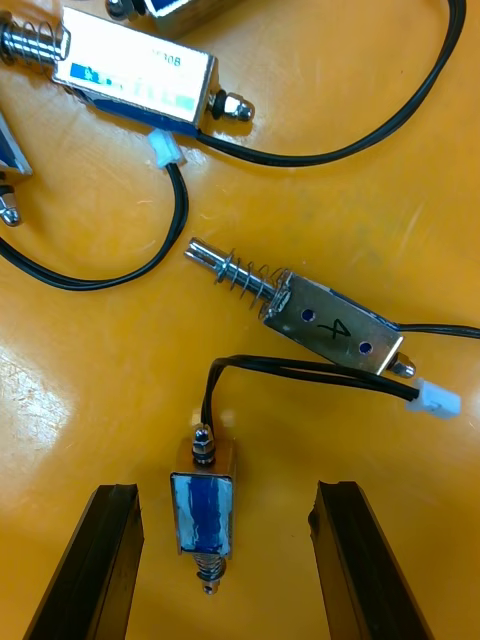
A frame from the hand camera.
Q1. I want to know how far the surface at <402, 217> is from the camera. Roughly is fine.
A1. About 9 centimetres from the camera.

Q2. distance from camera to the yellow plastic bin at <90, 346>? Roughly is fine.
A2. 11 centimetres.

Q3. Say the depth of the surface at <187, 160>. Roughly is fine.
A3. Roughly 9 centimetres.

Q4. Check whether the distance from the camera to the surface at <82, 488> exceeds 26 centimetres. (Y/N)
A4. N

